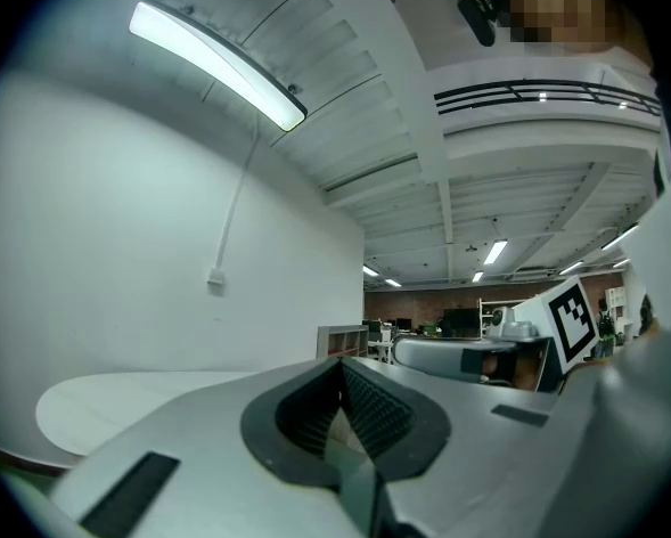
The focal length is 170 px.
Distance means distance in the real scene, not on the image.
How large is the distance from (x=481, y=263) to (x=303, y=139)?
191.01 inches

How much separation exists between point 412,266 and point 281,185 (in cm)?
386.9

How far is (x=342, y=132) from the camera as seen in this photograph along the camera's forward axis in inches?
48.38

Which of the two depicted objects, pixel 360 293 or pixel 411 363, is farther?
pixel 360 293

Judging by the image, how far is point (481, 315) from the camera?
429.1 centimetres

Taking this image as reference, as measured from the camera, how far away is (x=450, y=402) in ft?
0.145

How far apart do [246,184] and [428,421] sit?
4.888 feet

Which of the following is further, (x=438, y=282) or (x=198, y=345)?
(x=438, y=282)

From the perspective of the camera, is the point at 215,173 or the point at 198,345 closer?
the point at 198,345

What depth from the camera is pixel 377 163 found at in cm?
151.8

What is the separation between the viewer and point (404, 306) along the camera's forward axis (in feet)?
16.940

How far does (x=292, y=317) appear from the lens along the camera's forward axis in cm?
139.8

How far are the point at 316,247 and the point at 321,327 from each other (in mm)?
801

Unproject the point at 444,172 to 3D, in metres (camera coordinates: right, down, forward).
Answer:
(0.938, -0.842, 1.231)

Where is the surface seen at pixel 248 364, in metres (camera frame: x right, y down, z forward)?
(-0.604, 0.656, 1.029)

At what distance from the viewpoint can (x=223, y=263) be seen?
39.15 inches

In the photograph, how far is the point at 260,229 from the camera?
48.70 inches

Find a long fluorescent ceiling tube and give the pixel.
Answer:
(215, 63)
